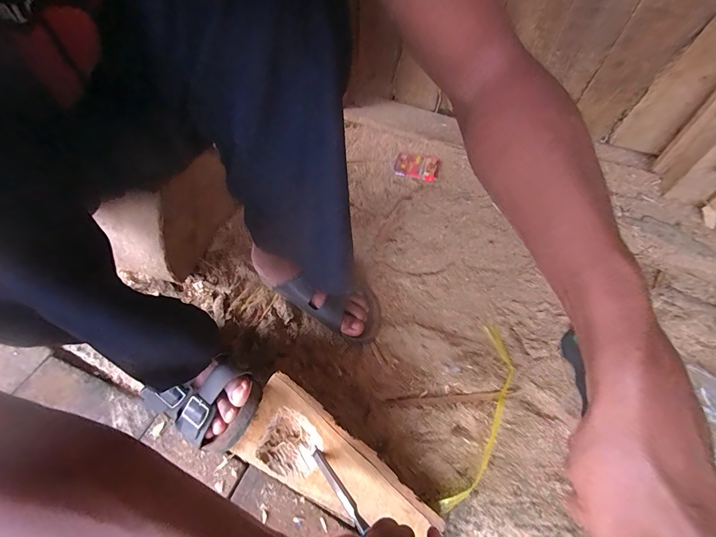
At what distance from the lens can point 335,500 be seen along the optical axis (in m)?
0.39

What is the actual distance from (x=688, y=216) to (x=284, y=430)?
806 mm

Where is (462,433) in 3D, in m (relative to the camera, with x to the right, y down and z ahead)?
(0.144, 0.228, 0.456)

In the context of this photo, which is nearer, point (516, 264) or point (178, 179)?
point (178, 179)

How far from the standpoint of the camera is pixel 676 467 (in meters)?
0.15

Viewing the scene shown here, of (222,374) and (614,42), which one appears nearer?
(222,374)

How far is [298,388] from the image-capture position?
416mm

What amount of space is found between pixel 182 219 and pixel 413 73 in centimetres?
63.2

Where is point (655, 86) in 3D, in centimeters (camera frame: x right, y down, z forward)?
(56.3, -34.6, 62.7)

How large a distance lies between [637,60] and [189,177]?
2.776 feet

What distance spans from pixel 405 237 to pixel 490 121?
16.84 inches

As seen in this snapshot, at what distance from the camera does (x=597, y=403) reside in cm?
16.7

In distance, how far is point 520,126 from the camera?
22.7cm

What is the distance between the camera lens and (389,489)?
39.3cm

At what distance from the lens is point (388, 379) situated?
1.646 feet

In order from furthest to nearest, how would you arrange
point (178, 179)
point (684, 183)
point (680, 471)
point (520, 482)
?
point (684, 183)
point (178, 179)
point (520, 482)
point (680, 471)

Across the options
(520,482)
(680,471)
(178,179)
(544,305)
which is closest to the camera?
(680,471)

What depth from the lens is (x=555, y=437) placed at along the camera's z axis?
1.485 feet

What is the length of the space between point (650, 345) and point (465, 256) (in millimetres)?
488

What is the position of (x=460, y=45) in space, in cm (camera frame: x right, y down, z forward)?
(7.0, -15.3, 22.8)

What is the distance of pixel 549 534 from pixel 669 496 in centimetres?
32.6

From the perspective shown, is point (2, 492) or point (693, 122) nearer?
point (2, 492)

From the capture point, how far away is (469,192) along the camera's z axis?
71.6cm
